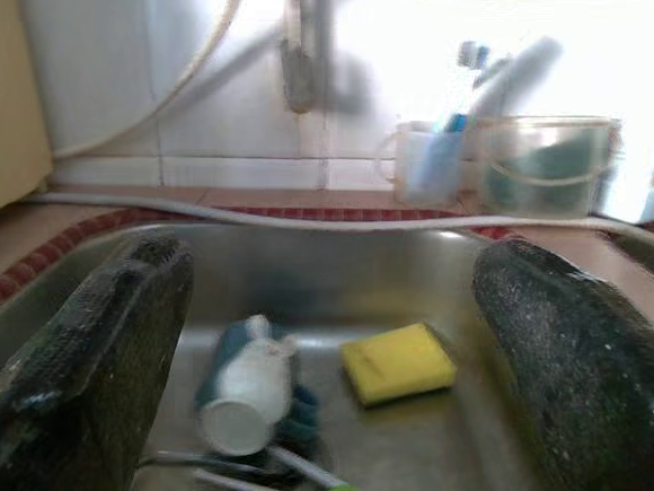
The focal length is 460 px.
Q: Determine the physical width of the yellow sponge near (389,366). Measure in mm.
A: 66 millimetres
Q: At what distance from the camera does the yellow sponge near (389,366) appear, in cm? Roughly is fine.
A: 44 centimetres
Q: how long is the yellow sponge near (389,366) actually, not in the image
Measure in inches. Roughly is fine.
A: 4 inches
